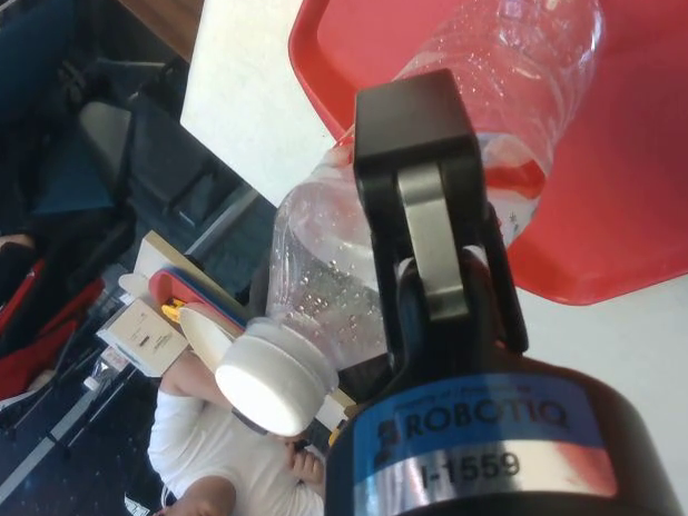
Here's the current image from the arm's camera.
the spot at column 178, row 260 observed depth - 1.2 meters.
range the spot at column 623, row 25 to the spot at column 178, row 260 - 1.0 meters.
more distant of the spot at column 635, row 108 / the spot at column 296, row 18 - The spot at column 296, row 18.
